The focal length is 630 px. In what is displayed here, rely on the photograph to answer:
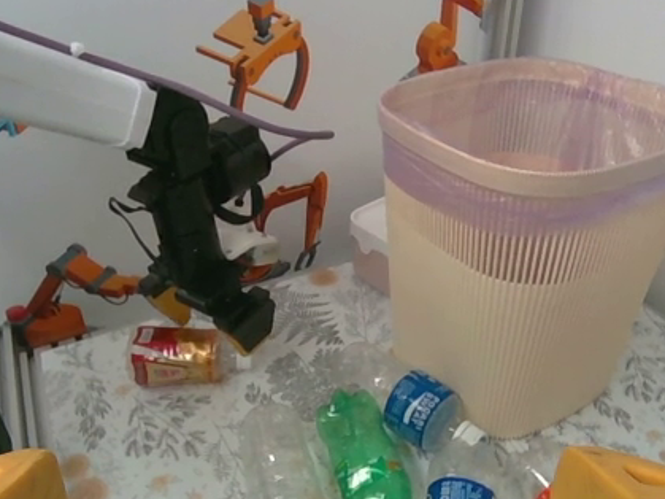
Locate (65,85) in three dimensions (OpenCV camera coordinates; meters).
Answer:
(-0.176, -0.109, 0.405)

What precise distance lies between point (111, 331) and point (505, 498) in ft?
1.622

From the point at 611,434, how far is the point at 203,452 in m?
0.405

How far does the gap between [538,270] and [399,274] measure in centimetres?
16.5

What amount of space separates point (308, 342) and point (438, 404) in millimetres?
213

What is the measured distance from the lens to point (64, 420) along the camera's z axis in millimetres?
649

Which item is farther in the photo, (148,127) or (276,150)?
(276,150)

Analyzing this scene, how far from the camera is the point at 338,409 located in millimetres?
589

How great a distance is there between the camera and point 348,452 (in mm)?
552

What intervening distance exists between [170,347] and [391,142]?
1.058ft

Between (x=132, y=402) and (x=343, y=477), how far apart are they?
10.43 inches

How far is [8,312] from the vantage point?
77.9cm

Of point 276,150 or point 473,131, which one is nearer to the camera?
point 473,131

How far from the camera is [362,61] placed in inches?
33.07

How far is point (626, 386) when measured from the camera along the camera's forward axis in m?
0.682

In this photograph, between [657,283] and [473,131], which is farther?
[657,283]

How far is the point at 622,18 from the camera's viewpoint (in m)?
0.792

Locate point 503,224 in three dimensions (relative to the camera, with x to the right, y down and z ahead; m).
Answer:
(0.129, -0.019, 0.479)

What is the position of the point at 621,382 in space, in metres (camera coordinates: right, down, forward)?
(0.313, 0.144, 0.689)

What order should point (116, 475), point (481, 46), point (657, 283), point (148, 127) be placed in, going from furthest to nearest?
point (481, 46)
point (657, 283)
point (116, 475)
point (148, 127)

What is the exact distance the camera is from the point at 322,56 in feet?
2.655

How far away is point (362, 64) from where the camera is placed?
843mm

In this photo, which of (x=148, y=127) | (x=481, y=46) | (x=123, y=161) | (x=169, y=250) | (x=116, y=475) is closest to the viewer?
(x=148, y=127)
